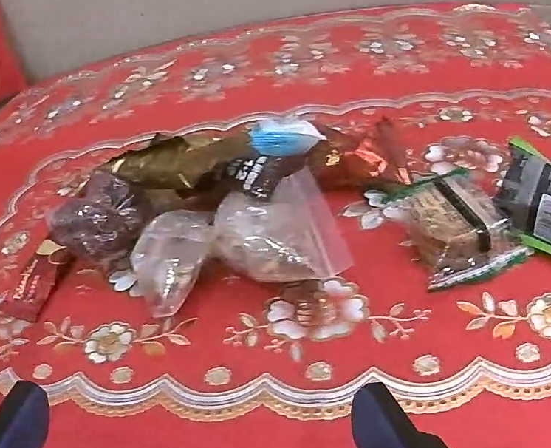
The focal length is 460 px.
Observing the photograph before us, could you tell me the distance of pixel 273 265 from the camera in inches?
8.74

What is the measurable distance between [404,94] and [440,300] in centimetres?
22.8

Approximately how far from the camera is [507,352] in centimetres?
18.6

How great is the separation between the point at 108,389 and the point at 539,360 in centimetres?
21.0

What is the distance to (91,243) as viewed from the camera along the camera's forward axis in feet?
0.819

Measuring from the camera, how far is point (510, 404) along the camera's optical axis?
167 millimetres

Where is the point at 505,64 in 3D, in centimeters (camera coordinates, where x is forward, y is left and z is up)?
(40.5, -24.1, 16.4)

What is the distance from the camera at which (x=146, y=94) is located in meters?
0.499

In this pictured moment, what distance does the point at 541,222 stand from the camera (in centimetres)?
22.1

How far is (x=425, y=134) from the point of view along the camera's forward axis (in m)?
0.330

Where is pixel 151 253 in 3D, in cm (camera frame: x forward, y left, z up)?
(23.6, 6.6, -1.6)

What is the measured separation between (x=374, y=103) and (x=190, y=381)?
28.0 cm

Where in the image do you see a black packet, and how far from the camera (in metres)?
(541, 199), 0.220 metres

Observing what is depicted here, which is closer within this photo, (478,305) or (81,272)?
(478,305)

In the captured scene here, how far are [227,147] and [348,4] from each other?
49.1cm

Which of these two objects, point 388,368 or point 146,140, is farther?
point 146,140

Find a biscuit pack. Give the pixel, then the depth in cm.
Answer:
[459, 222], 22.1 cm

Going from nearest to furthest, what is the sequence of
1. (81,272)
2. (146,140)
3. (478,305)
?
(478,305), (81,272), (146,140)

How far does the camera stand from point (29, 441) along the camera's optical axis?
0.086m
